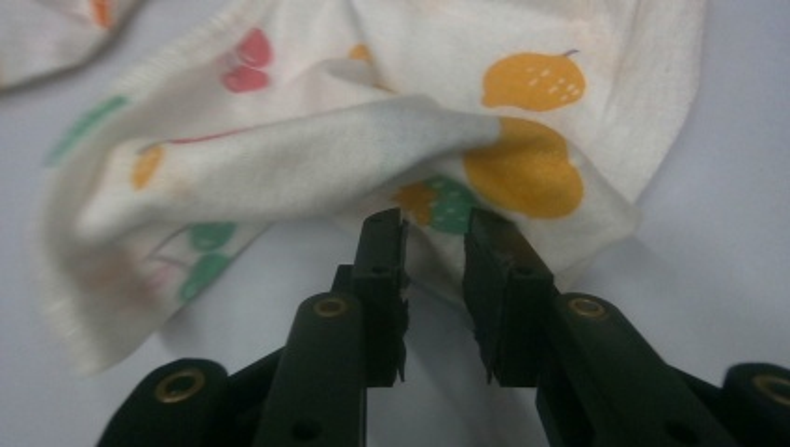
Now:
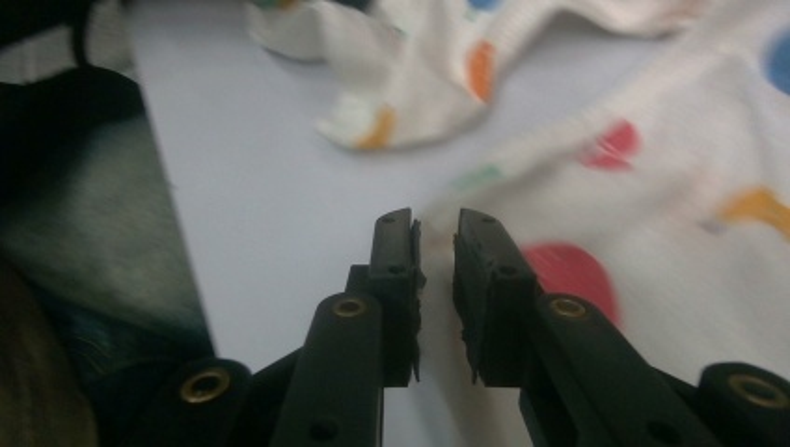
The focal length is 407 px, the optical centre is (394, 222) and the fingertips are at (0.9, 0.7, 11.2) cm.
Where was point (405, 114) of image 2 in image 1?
[8, 48]
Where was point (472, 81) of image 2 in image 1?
[93, 8]
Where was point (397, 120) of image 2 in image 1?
[4, 55]
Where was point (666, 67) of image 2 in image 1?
out of view
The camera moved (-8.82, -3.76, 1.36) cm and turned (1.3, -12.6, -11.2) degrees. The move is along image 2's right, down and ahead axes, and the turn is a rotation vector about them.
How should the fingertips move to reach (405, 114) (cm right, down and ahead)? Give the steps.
In image 1: (8, 48)
Lens distortion: small
With the camera's turn undone = (8, 48) rotated by (-1.3, 12.6, 11.2) degrees = (184, 31)
Parallax in x = 184 - 405 = -221 px
Pixels from centre = 184 - 394 = -210 px
Depth = (focal length * move right - pixels from centre * move ahead) / parallax = (407 * (-8.82) - (-210) * 1.36) / (-221) = (-3589.74 - (-285.6)) / (-221) = -3304.14 / (-221) = 15.0 cm
Right of the camera = (x - centre x) * depth / focal length = (405 - 394) * 15.0 / 407 = 0.4 cm
Down from the camera = (y - centre y) * depth / focal length = (114 - 222) * 15.0 / 407 = -4.0 cm
From the fingertips = (right, down, depth) - fingertips = (0.4, -4.0, 15.0) - (0.9, 0.7, 11.2) = (-0.5, -4.7, 3.8) cm
Between the fingers? no
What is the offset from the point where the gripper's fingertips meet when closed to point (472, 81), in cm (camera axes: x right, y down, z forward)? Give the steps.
In image 1: (93, 8)
Lens distortion: small
With the camera's turn undone = (93, 8) rotated by (-1.3, 12.6, 11.2) degrees = (254, 3)
Parallax in x = 254 - 472 = -218 px
Pixels from centre = 254 - 394 = -140 px
Depth = (focal length * move right - pixels from centre * move ahead) / parallax = (407 * (-8.82) - (-140) * 1.36) / (-218) = (-3589.74 - (-190.4)) / (-218) = -3399.34 / (-218) = 15.6 cm
Right of the camera = (x - centre x) * depth / focal length = (472 - 394) * 15.6 / 407 = 3.0 cm
Down from the camera = (y - centre y) * depth / focal length = (81 - 222) * 15.6 / 407 = -5.4 cm
From the fingertips = (right, down, depth) - fingertips = (3.0, -5.4, 15.6) - (0.9, 0.7, 11.2) = (2.1, -6.1, 4.4) cm
Between the fingers? no
